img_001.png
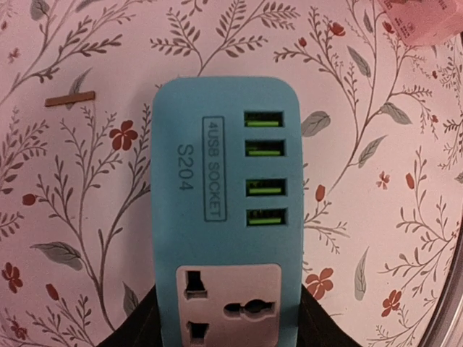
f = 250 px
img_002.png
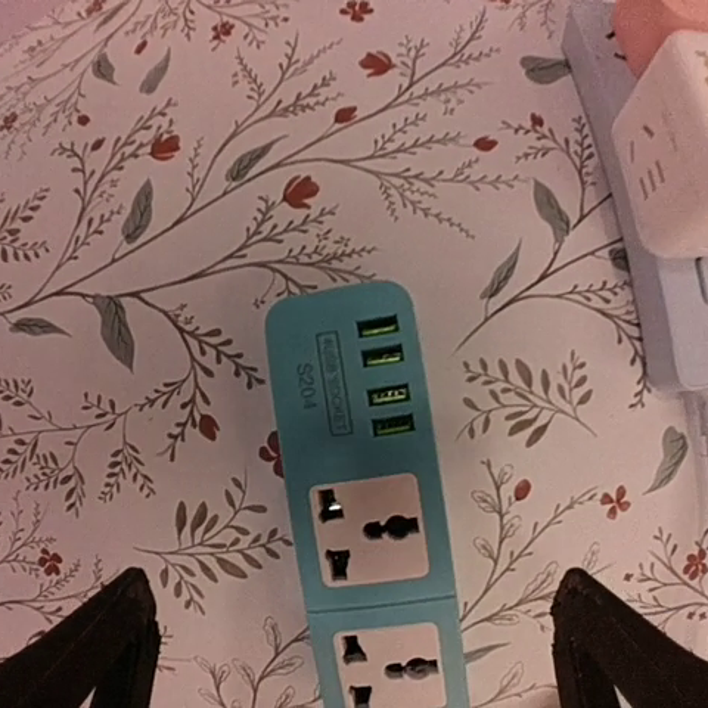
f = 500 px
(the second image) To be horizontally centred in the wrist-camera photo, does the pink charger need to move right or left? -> Left
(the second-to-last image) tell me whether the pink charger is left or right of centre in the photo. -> Right
